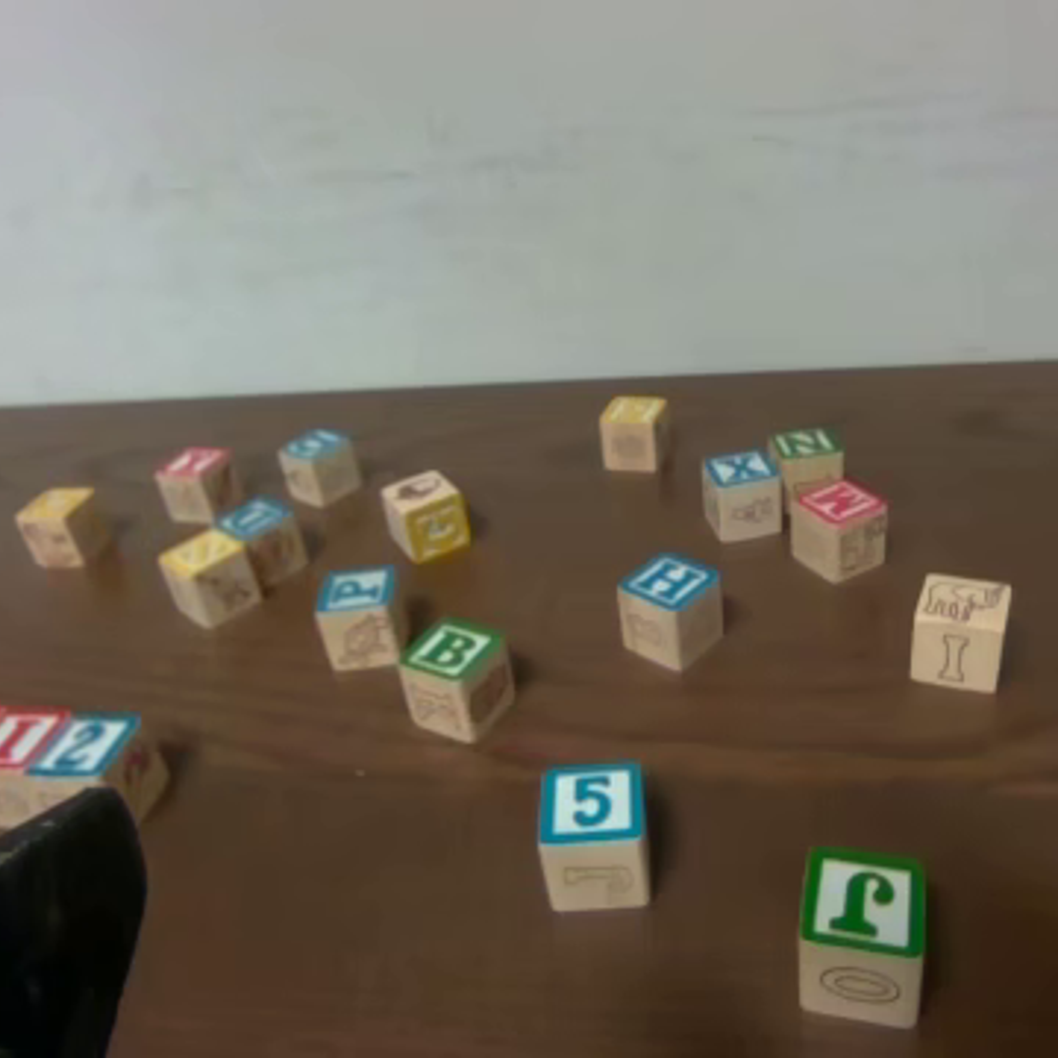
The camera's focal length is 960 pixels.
**If the block at (862, 894) is the target, which direction of camera turn would worsen the aim, right or left?**
Left.

**For a person standing where the camera is and facing the same way, which hand, left or right, is nearer to the cube at (959, 618)?**
Right.

